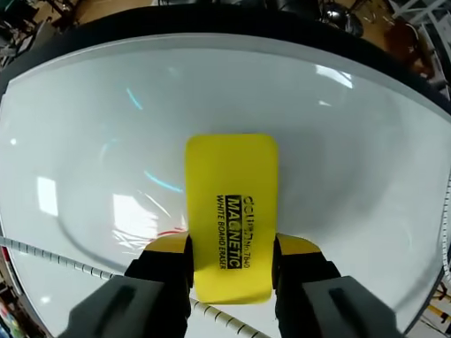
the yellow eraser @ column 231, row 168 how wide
44mm
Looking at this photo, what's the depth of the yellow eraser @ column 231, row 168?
That's 89mm.
